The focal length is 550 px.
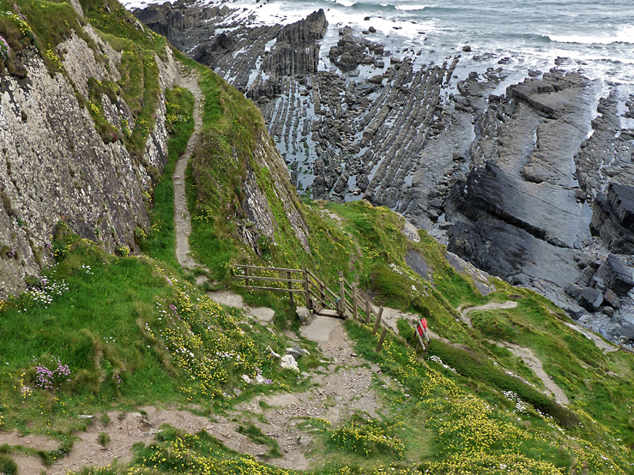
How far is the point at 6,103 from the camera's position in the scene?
23111mm

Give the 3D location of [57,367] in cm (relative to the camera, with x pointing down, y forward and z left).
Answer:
(404, 1771, 809)

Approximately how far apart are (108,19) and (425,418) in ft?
130

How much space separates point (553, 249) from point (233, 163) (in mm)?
33765

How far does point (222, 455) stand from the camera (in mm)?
17206

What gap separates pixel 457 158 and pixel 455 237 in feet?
55.8

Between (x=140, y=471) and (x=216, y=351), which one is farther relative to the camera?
(x=216, y=351)

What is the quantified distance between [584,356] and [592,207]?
25.9 m

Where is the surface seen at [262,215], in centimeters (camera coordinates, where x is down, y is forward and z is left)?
(-143, 3537, 344)

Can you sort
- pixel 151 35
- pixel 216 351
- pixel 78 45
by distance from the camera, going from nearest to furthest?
pixel 216 351
pixel 78 45
pixel 151 35

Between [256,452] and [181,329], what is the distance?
5.67 m

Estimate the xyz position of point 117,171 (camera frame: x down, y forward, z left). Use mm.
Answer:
(-3511, 29454, 10594)

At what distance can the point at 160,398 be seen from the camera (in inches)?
744

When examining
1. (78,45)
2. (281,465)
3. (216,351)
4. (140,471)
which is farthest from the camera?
(78,45)

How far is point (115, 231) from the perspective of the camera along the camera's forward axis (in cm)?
2684

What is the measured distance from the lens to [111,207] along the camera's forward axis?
27.5 m

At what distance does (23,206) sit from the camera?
21.9 metres

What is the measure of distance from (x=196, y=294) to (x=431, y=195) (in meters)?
41.3

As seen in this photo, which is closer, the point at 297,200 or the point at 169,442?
the point at 169,442

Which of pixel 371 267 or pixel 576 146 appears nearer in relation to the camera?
pixel 371 267

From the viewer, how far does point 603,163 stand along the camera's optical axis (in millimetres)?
64868

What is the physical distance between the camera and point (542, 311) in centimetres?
4130

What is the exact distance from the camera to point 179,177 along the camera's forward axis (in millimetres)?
34372
